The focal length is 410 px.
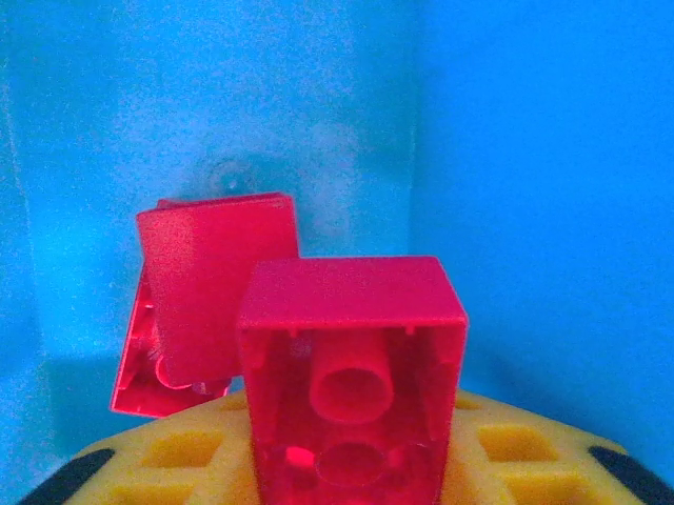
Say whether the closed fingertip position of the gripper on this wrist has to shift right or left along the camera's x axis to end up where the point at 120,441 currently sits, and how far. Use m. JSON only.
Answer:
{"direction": "left", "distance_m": 0.037}

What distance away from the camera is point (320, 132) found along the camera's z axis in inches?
5.53

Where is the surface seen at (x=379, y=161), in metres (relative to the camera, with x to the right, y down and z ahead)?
(0.013, -0.032, 0.146)

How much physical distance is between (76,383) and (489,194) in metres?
0.144

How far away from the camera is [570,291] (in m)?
0.079

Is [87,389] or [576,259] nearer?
[576,259]

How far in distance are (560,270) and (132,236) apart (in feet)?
0.406

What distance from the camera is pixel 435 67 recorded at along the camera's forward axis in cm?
13.1

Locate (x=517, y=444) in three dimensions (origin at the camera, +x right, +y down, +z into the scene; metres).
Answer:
(0.030, 0.033, 0.070)

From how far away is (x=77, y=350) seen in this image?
0.445 feet

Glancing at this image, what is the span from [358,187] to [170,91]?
68 millimetres

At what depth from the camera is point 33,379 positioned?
0.410 feet

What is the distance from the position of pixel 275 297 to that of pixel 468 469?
0.038 meters

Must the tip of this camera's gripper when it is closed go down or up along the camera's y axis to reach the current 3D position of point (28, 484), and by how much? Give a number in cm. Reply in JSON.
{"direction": "down", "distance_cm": 3.3}

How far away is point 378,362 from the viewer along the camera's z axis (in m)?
0.061

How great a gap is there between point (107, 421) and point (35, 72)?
0.373 feet

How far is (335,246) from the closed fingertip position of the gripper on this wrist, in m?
0.066

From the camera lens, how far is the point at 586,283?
76mm

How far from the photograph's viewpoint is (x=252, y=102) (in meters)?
0.135

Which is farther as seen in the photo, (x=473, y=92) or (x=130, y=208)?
(x=130, y=208)

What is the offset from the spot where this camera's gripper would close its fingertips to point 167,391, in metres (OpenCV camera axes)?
(-0.053, 0.007, 0.030)

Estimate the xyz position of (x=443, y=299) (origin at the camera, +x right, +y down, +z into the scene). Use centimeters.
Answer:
(1.5, 0.7, 6.1)

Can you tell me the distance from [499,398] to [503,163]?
0.190 feet

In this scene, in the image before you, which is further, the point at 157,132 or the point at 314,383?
the point at 157,132

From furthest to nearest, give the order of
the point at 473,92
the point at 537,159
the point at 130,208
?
the point at 130,208
the point at 473,92
the point at 537,159

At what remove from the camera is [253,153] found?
0.137 m

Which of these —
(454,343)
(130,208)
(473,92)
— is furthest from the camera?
(130,208)
